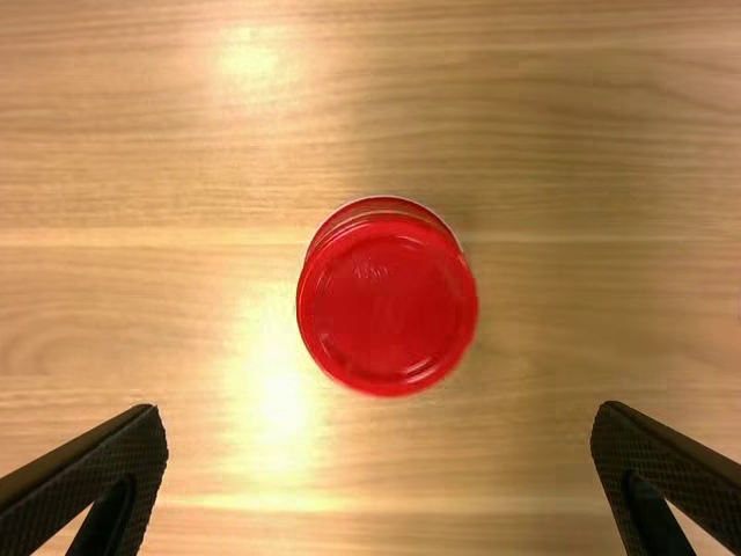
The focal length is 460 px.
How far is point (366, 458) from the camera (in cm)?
27.6
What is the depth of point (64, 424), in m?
0.28
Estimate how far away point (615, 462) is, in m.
0.07
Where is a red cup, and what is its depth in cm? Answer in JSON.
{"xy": [387, 301], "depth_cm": 15.4}
